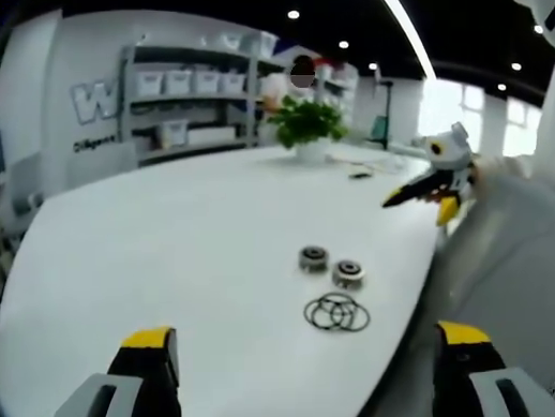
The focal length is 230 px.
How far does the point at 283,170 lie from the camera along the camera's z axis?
33.74 inches

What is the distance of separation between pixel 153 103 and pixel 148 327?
2.489 metres

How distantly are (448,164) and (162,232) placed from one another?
52.5cm

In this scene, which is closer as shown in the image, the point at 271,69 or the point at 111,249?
the point at 111,249

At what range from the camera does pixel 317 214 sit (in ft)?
1.550

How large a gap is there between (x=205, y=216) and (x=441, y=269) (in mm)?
458

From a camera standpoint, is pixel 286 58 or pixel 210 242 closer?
pixel 210 242

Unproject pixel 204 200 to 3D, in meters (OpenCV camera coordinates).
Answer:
(-0.183, -0.020, 0.546)

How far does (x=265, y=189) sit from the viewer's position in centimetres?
63.7

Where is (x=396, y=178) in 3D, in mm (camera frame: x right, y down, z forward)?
(490, -131, 843)

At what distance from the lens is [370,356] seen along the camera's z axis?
16.5 cm

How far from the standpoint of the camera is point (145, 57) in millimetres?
1726

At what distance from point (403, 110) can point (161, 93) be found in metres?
4.775

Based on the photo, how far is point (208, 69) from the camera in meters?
2.400

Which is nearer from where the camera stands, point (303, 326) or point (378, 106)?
point (303, 326)

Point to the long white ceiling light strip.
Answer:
(399, 9)

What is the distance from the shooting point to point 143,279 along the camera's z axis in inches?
10.35

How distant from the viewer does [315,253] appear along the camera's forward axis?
302 millimetres
